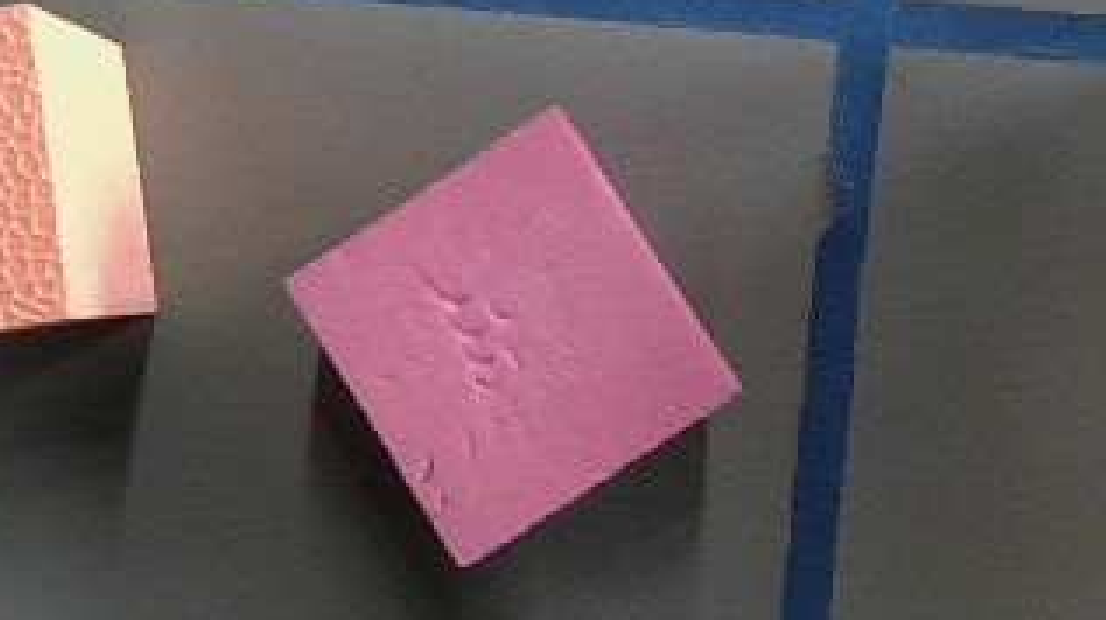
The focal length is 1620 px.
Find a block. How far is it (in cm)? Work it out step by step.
Location: (509, 331)
Edges: (420, 194), (601, 477)
Apparent span = √((601 - 420)² + (477 - 194)²) = 336 px
Physical span ≈ 6.0 cm
Distance = focal length × physical span / apparent span = 1620 × 6.0 / 336 = 28.9 cm
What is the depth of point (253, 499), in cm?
35.4
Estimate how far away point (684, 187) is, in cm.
34.4
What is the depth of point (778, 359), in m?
0.34
